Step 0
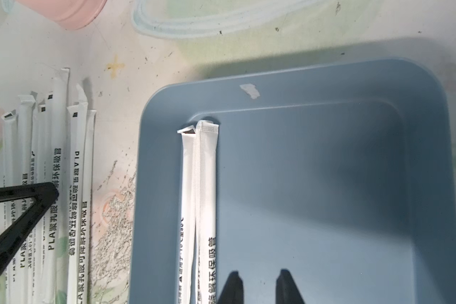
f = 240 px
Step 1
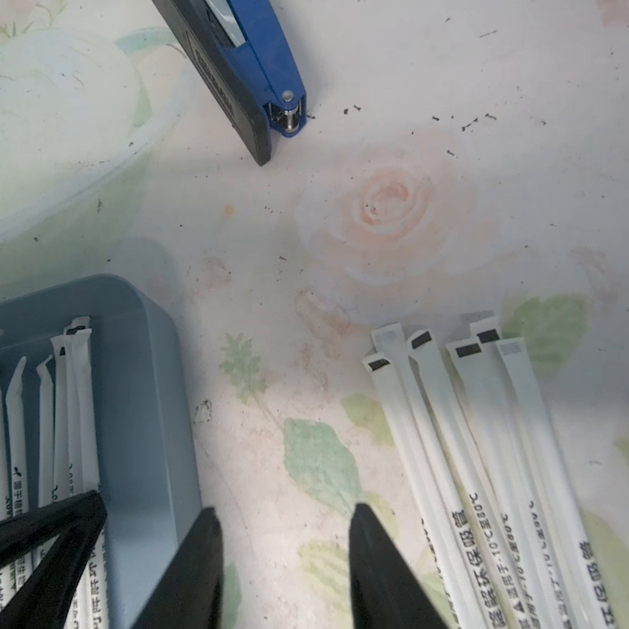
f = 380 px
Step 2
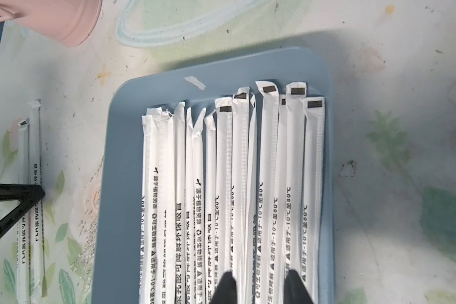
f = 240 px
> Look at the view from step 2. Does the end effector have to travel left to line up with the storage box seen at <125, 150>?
yes
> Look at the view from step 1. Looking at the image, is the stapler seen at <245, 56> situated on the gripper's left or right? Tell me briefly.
Easy: left.
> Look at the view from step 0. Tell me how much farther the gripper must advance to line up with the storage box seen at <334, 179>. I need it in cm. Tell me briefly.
Approx. 7.6 cm.
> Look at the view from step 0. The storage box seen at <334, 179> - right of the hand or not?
yes
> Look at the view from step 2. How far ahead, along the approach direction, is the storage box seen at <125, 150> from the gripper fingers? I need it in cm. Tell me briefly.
Estimated 12.6 cm.
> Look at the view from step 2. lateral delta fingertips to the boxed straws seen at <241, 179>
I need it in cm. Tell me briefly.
1.0 cm to the left or so.
